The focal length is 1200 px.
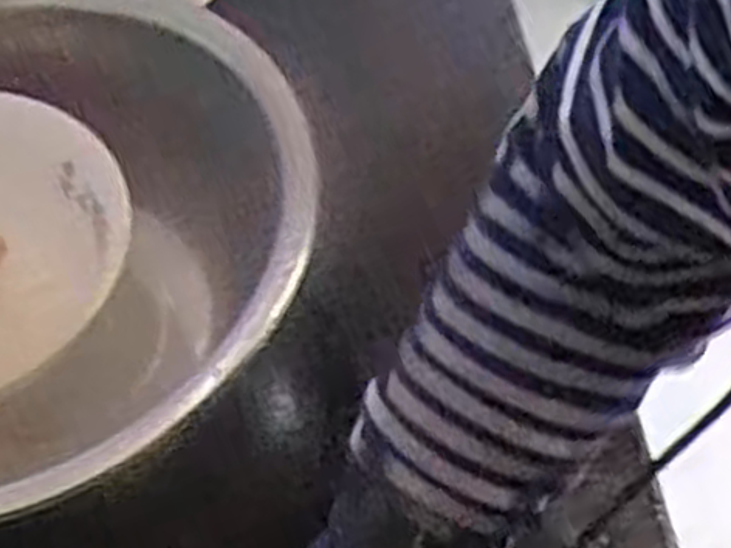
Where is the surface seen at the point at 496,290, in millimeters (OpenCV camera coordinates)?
(46, 6, 416)

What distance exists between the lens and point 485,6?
1264 mm

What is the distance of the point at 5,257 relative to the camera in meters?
0.746

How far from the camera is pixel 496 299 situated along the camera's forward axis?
0.417 metres

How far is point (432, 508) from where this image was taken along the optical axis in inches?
16.93

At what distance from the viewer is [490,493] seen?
0.431 m

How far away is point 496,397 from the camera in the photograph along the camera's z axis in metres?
0.420

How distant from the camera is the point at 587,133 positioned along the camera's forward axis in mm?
370

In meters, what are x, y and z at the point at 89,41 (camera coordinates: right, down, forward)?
(-0.155, -0.131, 0.718)

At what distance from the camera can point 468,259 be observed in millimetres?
424

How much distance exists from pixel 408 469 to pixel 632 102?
0.525ft

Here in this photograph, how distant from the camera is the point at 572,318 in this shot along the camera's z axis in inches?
16.01

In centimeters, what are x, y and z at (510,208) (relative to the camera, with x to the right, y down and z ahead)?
(4.9, -2.2, 40.2)
